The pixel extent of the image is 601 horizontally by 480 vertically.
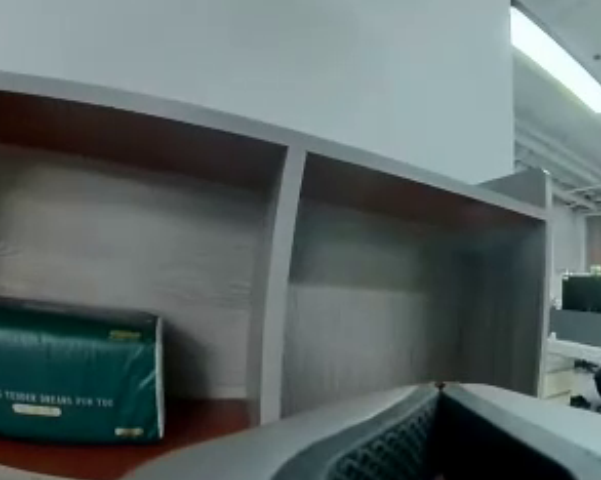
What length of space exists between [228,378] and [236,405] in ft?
0.09

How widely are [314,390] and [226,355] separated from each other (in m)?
0.09

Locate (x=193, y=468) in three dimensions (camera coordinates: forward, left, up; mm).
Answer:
(67, 29, -52)

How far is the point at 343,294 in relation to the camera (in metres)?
0.33

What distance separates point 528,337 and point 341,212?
247mm

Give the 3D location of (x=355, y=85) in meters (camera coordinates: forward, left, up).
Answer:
(0.351, -0.056, 0.187)

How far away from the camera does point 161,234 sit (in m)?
0.31

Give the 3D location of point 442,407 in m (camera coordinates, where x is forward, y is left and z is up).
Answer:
(0.086, -0.042, -0.056)

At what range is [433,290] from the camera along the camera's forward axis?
35.5cm

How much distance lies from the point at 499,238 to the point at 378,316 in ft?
0.56

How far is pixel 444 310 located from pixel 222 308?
257 mm

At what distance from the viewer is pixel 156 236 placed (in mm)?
306

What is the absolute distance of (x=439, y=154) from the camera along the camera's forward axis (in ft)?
1.22

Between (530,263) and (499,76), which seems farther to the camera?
(499,76)

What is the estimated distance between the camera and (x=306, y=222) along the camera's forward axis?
0.33 m

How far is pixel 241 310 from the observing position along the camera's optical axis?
31.3 centimetres

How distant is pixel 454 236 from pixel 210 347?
309mm

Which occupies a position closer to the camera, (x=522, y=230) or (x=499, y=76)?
(x=522, y=230)

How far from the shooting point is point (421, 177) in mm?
233

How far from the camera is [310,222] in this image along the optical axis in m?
0.33
